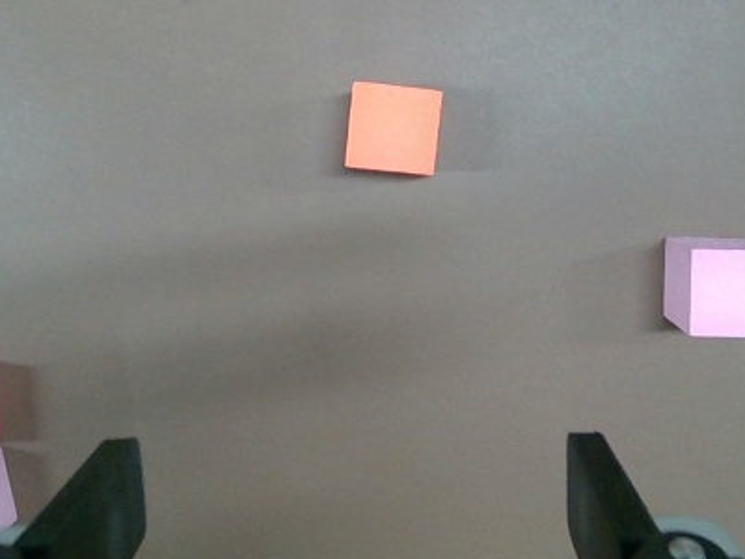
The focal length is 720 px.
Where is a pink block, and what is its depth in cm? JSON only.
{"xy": [721, 280], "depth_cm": 49.3}
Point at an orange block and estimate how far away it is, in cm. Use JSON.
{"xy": [393, 127], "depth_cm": 49.6}
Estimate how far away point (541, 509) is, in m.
0.57
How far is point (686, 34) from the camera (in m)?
0.54
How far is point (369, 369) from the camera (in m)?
0.57
